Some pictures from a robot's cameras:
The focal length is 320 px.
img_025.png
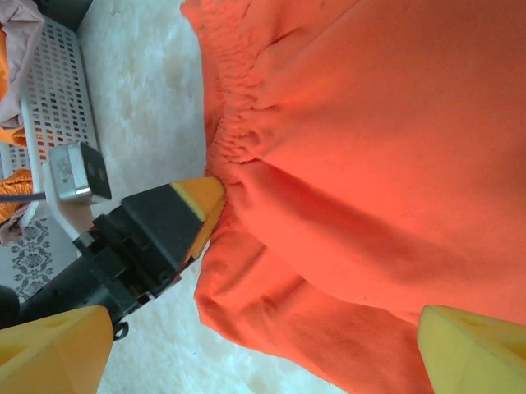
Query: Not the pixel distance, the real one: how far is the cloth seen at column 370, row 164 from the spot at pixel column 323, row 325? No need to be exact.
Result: 0.11 meters
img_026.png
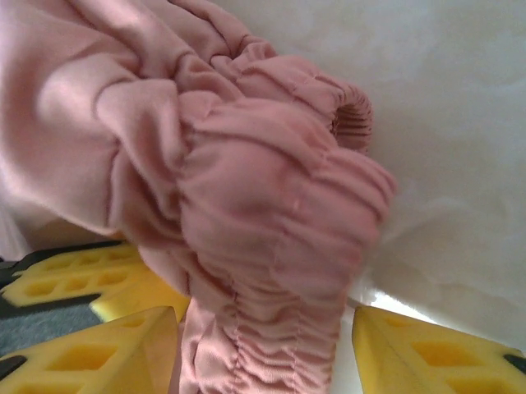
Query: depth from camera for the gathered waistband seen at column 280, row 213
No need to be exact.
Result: 0.07 meters
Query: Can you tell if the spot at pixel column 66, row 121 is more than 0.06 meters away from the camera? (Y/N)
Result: Y
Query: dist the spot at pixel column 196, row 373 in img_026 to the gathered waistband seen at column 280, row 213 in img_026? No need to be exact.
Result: 0.07 meters
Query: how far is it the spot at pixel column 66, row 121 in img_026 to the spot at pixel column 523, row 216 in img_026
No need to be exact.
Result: 0.12 meters
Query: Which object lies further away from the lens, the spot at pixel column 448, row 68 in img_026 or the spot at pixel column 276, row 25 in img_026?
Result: The spot at pixel column 276, row 25 in img_026
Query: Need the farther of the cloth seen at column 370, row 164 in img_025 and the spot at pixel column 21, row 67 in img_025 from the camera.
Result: The spot at pixel column 21, row 67 in img_025
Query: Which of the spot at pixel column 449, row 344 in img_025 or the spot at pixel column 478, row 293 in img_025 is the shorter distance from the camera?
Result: The spot at pixel column 449, row 344 in img_025
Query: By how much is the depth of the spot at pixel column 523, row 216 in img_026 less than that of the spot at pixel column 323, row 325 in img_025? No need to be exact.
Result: 0.13 meters
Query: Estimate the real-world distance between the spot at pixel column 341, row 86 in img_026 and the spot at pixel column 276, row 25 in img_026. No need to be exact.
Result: 0.04 meters
